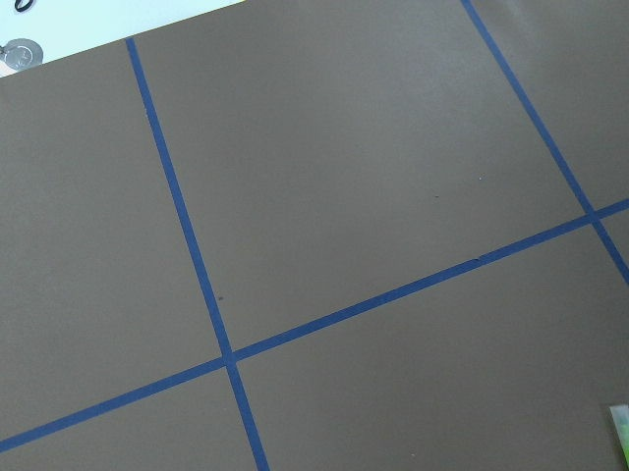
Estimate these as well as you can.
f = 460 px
**Question:** Which sits in front relative to the camera, the surface at (232, 436) or the surface at (189, 54)?
A. the surface at (232, 436) B. the surface at (189, 54)
**Answer:** A

**Question:** Would the surface at (569, 82) be more than 300 millimetres from the camera in this shot?
A. Yes B. No
**Answer:** A

**Question:** Relative to the camera, is the surface at (139, 378) nearer than the surface at (311, 150)?
A. Yes B. No
**Answer:** A

**Question:** From the camera's point of view, which is nearer: the surface at (501, 422) or the surface at (486, 94)?
A. the surface at (486, 94) B. the surface at (501, 422)
**Answer:** B

**Question:** Tell me how far it is between the surface at (139, 378) and the surface at (189, 54).
A. 238 millimetres B. 369 millimetres
**Answer:** B

**Question:** Using depth, how far is the surface at (569, 82) from the surface at (232, 436)?
A. 530 millimetres B. 316 millimetres
**Answer:** A

**Question:** what's the real distance the surface at (311, 150) to the surface at (486, 94)
A. 106 millimetres B. 213 millimetres C. 872 millimetres D. 431 millimetres
**Answer:** B

